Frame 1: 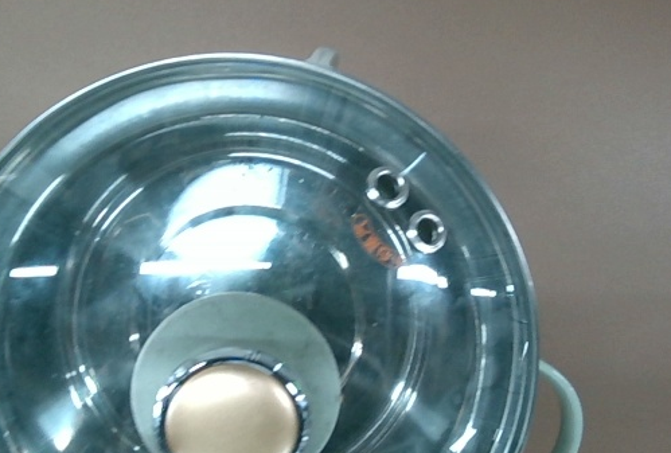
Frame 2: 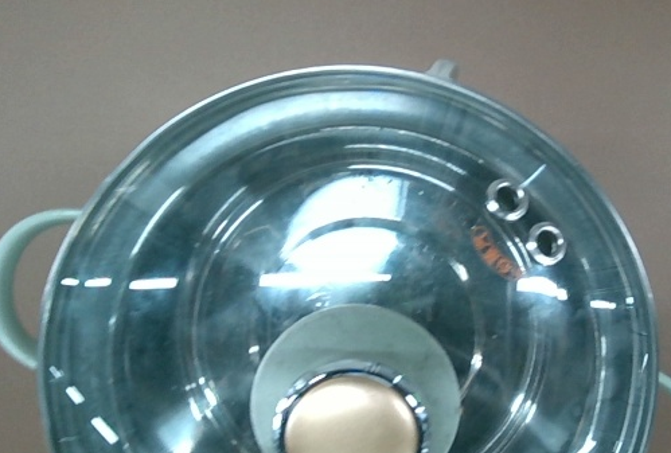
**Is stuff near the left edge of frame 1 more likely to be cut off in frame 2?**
No

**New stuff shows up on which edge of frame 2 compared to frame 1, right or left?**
Left

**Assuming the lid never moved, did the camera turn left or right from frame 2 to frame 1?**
Right

